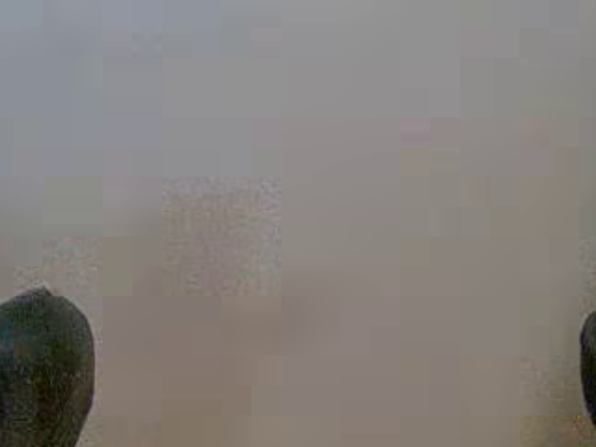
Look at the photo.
Query: I'm trying to figure out if the spot at column 390, row 190 or the spot at column 168, row 21 is closer to the camera. Which?
Result: The spot at column 168, row 21
Query: Could you estimate how far the spot at column 205, row 280 is from the camera? Give it in millimeters. Roughly is fine.
Result: ~430 mm
Query: Say the depth of the spot at column 155, row 43. Give it in millimeters. Roughly is fine.
Result: ~346 mm
Query: If I'm looking through this camera, how far away is the spot at column 94, row 202? Give it in millimeters. Roughly is fine.
Result: ~399 mm
